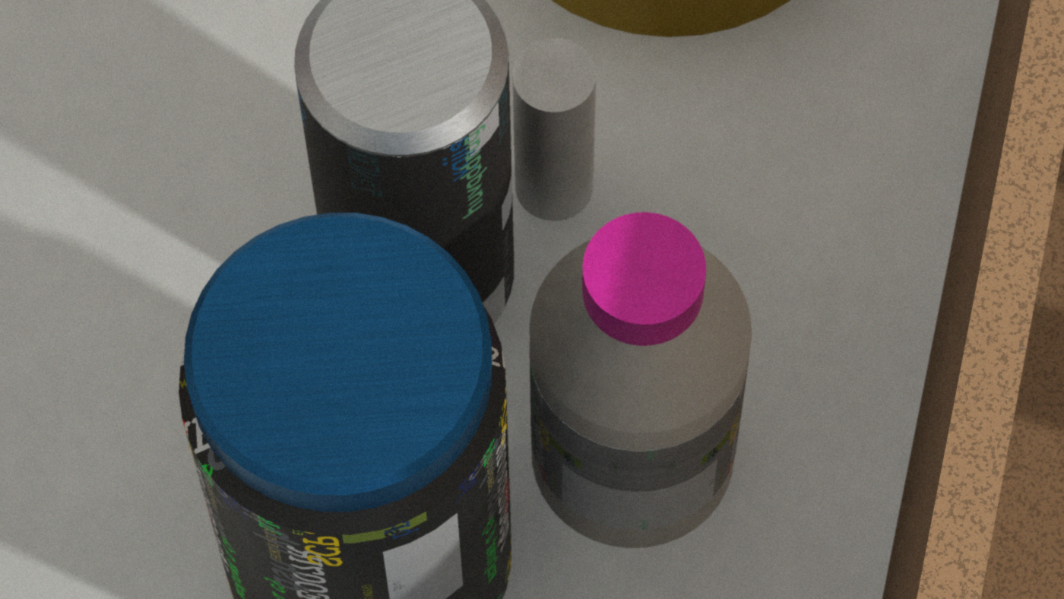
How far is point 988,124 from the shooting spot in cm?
80.4

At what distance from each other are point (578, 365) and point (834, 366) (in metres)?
0.13

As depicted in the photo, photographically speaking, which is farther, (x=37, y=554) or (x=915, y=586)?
(x=37, y=554)

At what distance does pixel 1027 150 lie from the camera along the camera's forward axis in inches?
26.61

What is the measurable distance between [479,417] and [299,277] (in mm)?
54

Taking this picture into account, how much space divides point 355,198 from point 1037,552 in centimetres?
21.5

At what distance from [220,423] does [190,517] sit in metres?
0.15

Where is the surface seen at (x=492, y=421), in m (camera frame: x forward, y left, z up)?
(0.750, 0.009, -0.029)

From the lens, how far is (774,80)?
0.93m

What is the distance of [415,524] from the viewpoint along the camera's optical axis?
2.446 feet

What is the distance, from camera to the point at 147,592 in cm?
86.9

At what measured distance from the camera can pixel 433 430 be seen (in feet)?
2.39

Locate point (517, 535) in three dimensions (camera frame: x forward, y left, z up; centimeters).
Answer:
(87.5, 0.4, -6.5)

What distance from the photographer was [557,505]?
869 millimetres

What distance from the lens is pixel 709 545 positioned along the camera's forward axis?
87.3 cm

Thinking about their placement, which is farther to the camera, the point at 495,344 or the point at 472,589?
the point at 472,589

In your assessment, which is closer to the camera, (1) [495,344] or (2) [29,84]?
(1) [495,344]
